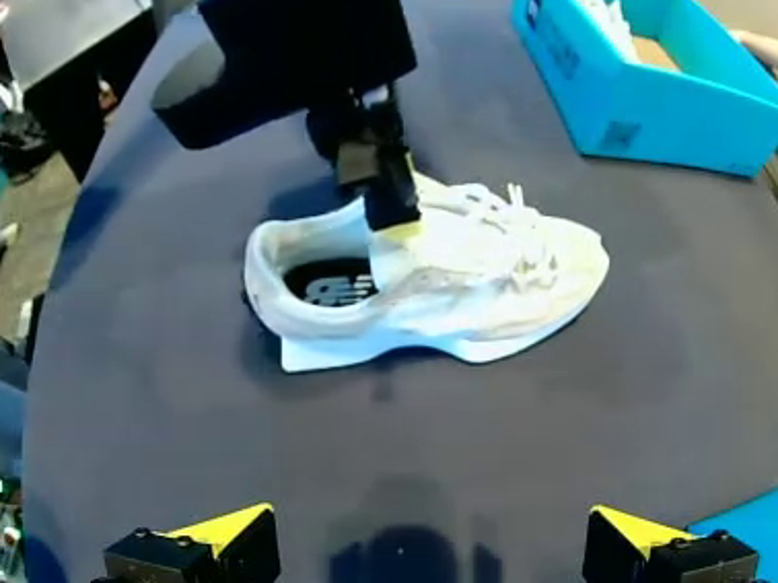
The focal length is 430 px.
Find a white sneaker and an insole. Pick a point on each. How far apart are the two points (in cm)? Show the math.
White sneaker: at (488, 277), depth ~ 28.3 cm
Insole: at (336, 281), depth ~ 32.6 cm
Offset in the image plane ~ 11.1 cm
Depth offset = 32.6 - 28.3 = 4.3 cm
Distance = sqrt(offset in the image plane**2 + depth offset**2) = sqrt(11.1**2 + 4.3**2) = 11.9 cm
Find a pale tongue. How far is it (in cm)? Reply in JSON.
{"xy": [451, 242], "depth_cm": 28.5}
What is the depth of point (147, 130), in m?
0.444
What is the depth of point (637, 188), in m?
0.438
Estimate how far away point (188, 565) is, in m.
0.069
